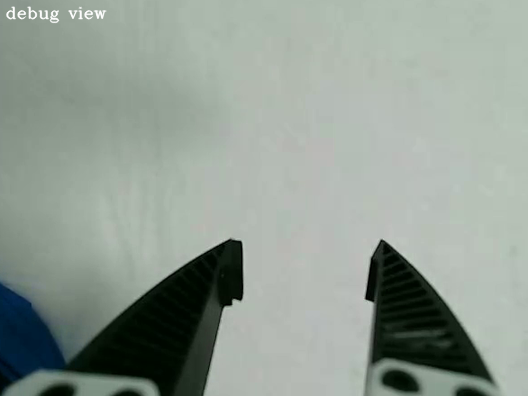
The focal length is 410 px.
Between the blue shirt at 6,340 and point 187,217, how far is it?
My estimate is 106 millimeters.
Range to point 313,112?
Looks like 202 millimeters.
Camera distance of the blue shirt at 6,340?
Estimated at 200 millimeters.
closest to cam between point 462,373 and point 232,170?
That would be point 462,373.
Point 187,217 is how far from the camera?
Approximately 212 millimeters.
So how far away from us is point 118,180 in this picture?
The camera is 209 millimeters from point 118,180.
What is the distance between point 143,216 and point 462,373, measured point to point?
roughly 169 millimeters
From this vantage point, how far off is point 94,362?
That's 82 millimeters.
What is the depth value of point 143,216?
Close to 212 millimeters.
